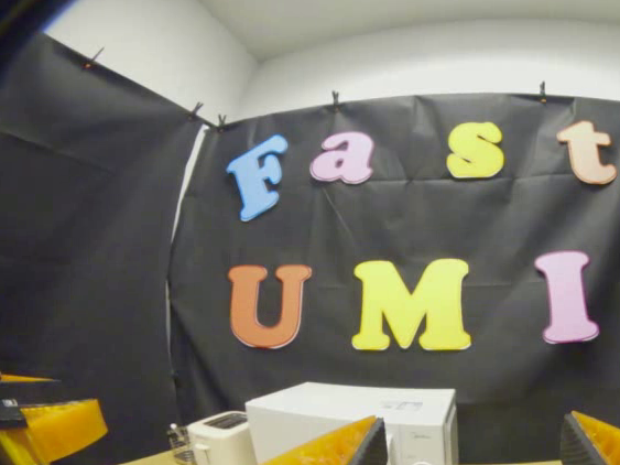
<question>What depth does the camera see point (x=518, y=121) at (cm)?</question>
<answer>101.4 cm</answer>
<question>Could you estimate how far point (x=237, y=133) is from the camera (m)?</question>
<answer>1.455 m</answer>
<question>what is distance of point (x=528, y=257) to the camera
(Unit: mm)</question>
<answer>842 mm</answer>
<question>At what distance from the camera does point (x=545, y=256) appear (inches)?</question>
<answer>31.9 in</answer>
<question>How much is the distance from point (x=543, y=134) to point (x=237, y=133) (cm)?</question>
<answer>119.3 cm</answer>
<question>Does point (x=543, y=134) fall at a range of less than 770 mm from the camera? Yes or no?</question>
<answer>no</answer>
